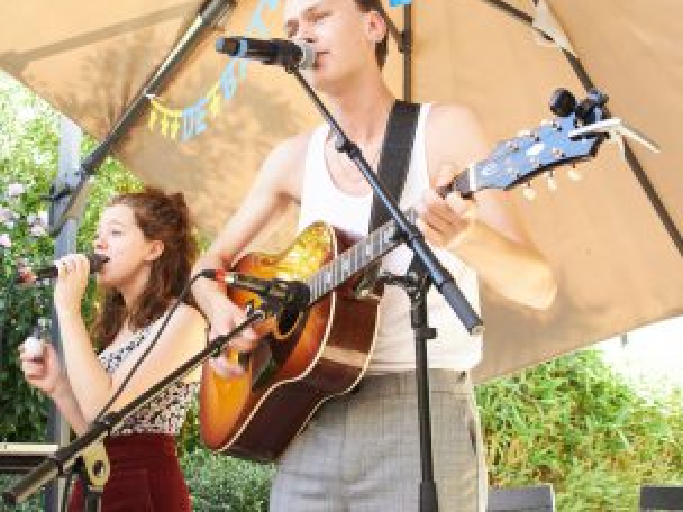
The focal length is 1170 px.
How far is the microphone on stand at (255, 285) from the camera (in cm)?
229.5
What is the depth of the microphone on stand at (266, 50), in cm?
228.5
